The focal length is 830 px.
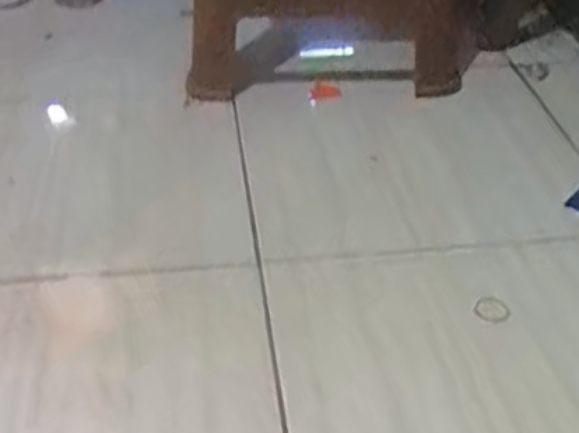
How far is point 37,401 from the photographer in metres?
0.719

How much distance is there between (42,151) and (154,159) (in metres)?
0.170

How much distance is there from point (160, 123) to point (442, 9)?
0.420m

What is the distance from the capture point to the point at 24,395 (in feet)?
2.369

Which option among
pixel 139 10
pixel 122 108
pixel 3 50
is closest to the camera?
pixel 3 50

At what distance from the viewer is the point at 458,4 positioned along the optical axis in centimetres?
120.2

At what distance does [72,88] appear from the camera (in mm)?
990

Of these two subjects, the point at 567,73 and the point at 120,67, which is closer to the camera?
the point at 120,67

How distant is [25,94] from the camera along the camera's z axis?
0.924 meters

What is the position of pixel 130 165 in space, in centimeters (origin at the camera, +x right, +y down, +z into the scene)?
(-22.3, -7.2, 115.3)

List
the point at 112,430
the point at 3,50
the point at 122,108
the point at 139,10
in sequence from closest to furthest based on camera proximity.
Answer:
the point at 112,430
the point at 3,50
the point at 139,10
the point at 122,108

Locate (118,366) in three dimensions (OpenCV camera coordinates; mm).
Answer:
(-154, 135, 727)

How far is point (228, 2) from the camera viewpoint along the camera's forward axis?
1.040 metres

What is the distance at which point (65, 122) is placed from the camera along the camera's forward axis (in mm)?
1058

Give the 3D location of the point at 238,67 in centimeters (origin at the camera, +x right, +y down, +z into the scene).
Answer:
(-7.0, -20.0, 112.9)

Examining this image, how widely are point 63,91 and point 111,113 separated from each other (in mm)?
103

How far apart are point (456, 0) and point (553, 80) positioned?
18.4 cm

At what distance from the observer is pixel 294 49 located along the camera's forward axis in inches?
45.26

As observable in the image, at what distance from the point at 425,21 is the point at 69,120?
19.78 inches

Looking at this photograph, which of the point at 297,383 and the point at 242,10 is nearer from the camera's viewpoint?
the point at 297,383

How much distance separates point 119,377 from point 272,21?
0.558m

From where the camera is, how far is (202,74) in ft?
3.622

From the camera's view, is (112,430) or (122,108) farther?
(122,108)
